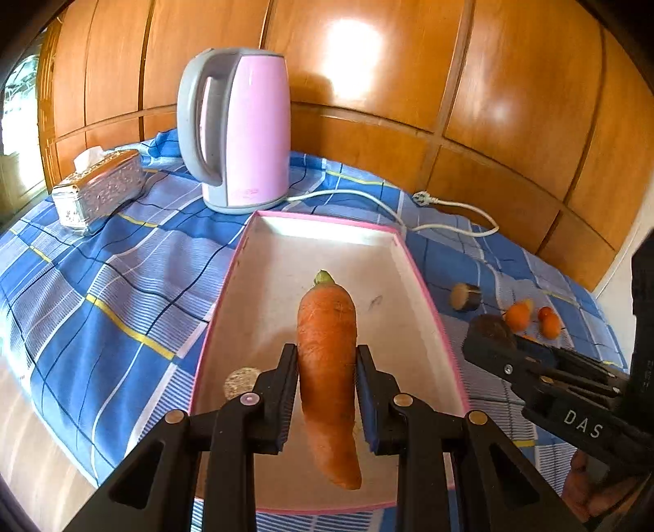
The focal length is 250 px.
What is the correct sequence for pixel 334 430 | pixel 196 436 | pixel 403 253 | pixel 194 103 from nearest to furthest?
pixel 196 436, pixel 334 430, pixel 194 103, pixel 403 253

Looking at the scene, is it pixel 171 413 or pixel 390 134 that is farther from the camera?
pixel 390 134

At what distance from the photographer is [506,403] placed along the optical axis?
183 mm

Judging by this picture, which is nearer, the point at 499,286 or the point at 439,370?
the point at 439,370

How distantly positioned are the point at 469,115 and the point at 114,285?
0.633 metres

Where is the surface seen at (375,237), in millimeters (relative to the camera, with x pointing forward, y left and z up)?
(319, -66, 61)

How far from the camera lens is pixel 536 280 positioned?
387 mm

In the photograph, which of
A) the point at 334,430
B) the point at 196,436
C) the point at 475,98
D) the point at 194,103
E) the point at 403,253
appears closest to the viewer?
the point at 196,436

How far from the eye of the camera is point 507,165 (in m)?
0.389

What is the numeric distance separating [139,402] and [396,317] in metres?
0.242

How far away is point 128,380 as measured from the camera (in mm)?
141

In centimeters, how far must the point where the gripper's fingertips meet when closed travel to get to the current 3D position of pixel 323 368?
3.0

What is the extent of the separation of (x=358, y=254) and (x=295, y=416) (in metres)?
0.209

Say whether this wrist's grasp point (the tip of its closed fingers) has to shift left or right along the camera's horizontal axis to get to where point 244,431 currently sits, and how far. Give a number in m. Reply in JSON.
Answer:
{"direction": "left", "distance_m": 0.024}

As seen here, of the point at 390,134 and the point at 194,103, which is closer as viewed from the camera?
the point at 194,103

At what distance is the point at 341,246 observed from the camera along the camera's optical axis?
313 millimetres

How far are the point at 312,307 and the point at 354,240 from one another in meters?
0.220

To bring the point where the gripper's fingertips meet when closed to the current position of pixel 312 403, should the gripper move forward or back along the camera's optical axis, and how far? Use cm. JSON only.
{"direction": "back", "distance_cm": 3.2}

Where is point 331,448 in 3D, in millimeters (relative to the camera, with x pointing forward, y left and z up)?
(90, -3, -69)

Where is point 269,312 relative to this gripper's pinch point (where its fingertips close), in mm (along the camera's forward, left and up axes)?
(89, 49, 10)

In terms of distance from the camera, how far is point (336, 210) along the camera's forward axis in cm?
36.6

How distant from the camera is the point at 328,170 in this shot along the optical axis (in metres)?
0.472

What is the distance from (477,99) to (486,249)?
31.1 cm

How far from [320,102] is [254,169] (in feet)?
0.809

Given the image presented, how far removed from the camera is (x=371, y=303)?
0.252 m

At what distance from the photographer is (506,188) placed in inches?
16.64

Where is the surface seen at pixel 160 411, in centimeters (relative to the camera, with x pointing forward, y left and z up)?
(13.3, 11.6, -9.0)
